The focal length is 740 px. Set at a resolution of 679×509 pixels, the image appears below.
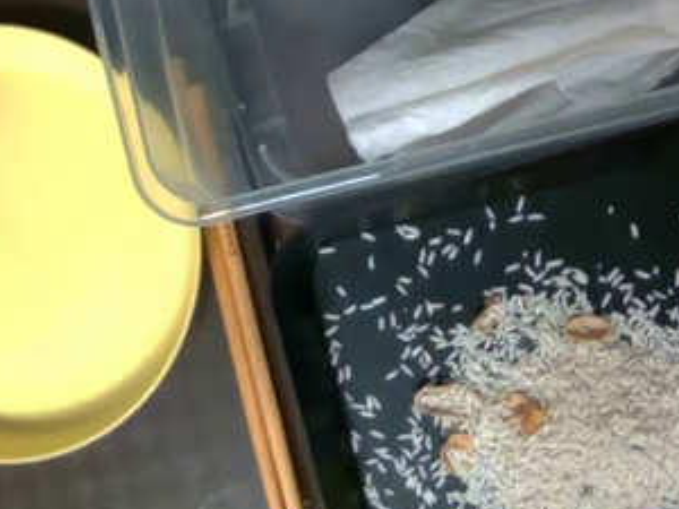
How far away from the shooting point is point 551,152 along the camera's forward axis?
29.7 centimetres

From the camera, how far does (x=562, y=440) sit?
0.982 feet

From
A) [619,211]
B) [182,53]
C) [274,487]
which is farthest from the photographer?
[274,487]

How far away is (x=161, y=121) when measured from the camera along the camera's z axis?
0.710 ft

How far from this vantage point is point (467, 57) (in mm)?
270

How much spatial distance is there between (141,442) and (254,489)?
0.181 feet

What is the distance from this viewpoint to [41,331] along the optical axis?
0.331 meters

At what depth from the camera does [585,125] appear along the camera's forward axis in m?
0.263

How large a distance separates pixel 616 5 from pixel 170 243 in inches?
7.89

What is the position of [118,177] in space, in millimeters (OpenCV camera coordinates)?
(-96, -34, 320)

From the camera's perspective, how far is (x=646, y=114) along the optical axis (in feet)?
0.837

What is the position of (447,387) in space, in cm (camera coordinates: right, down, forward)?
(4.5, 5.6, 30.7)

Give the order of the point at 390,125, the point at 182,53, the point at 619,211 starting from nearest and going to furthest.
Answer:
1. the point at 182,53
2. the point at 390,125
3. the point at 619,211

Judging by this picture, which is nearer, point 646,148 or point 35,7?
point 646,148

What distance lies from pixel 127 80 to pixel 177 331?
0.137 m

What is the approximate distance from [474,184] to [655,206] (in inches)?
2.82

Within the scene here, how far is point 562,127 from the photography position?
0.267m

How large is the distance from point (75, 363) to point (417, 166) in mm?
183

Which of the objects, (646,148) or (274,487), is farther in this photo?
(274,487)

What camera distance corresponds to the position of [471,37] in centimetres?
27.2

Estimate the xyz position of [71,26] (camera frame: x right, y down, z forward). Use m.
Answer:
(-0.118, -0.101, 0.322)

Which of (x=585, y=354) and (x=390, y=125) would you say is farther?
(x=585, y=354)

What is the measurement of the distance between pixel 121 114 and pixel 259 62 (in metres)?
0.115
